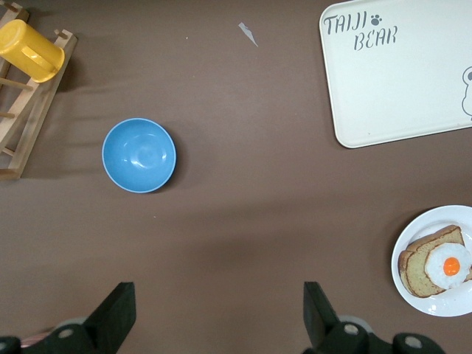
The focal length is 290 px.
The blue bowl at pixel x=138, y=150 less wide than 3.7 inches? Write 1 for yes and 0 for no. 0
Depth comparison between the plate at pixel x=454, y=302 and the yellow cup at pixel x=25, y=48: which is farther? The farther one is the plate.
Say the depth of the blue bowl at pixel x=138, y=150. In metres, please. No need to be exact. 0.55 metres, roughly.
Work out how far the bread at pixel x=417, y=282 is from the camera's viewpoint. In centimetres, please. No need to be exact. About 52 centimetres from the camera.
